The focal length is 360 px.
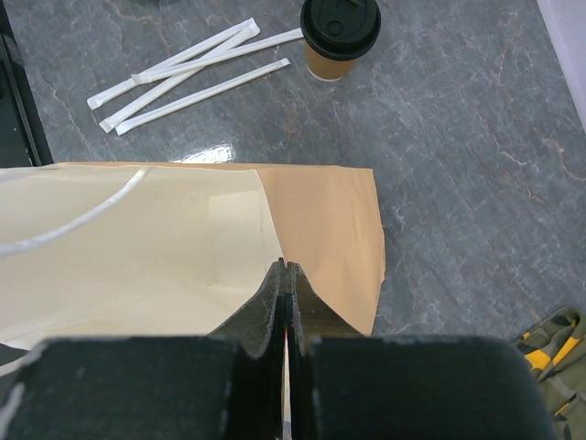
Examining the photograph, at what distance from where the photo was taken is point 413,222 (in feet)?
1.572

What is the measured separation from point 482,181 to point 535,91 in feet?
0.506

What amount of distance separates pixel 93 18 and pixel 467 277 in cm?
60.2

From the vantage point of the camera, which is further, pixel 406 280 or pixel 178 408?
pixel 406 280

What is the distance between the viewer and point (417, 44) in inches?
19.48

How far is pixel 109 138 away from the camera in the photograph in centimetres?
45.6

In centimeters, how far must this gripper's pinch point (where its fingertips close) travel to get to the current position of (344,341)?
11.6

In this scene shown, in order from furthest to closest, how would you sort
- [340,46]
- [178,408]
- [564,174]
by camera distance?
[564,174] > [340,46] > [178,408]

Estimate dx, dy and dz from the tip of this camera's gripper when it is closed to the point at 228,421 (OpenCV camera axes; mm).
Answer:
(-4, -1, -114)

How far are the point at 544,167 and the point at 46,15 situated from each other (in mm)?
701

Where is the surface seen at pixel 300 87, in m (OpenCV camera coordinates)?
(0.013, -0.178, 0.479)

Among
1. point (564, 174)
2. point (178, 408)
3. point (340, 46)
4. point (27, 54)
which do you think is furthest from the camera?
point (564, 174)

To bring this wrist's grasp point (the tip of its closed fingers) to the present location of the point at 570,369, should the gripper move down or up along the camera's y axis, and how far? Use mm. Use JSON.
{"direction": "down", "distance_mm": 168}

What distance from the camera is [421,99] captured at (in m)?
0.490

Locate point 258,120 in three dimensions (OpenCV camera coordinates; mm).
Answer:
(-43, -132, 472)

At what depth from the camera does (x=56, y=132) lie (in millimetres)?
452

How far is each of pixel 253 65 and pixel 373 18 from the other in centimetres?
16.8

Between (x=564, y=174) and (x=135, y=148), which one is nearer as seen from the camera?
(x=135, y=148)

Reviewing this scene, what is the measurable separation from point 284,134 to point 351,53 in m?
0.131

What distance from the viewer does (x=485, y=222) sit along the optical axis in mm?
487

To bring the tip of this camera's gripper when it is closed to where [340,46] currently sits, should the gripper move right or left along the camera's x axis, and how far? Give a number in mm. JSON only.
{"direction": "right", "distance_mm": 54}

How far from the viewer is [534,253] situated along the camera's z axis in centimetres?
48.9

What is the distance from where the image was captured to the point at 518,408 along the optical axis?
30 millimetres

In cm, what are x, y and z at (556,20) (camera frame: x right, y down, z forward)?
(37.9, -28.6, 50.8)

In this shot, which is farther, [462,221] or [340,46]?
[462,221]

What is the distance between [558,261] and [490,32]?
1.103 ft

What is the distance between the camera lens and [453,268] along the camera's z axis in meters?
0.480
